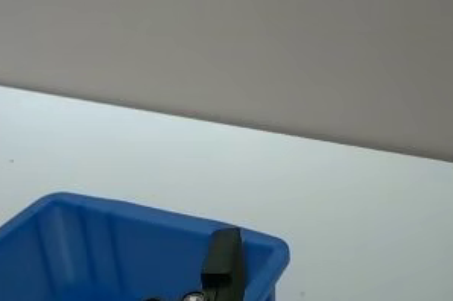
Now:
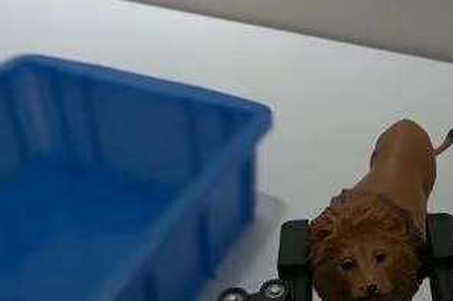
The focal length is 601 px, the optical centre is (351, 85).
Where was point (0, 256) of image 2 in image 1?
out of view
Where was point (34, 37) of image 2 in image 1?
[55, 155]
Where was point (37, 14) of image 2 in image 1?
[57, 130]
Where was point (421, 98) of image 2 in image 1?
[429, 203]
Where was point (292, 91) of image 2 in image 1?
[305, 202]
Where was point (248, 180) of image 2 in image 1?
out of view
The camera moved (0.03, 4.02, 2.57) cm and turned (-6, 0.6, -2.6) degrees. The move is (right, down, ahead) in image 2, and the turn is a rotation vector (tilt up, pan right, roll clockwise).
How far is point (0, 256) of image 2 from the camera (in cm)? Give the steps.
In image 1: out of view, so can't triangulate
Estimated depth: about 32.0 cm
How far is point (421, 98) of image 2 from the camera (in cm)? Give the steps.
In image 1: (429, 203)
Lens distortion: small
With the camera's turn undone = (429, 203) rotated by (6, -0.6, 2.6) degrees = (418, 142)
Shift in y = 142 - 98 = 44 px
Pixels from centre = 142 - 85 = 57 px
Depth = (focal length * move down - pixels from centre * move ahead) / shift = (601 * 4.02 - 57 * 2.57) / 44 = (2416.02 - 146.49) / 44 = 2269.53 / 44 = 51.6 cm
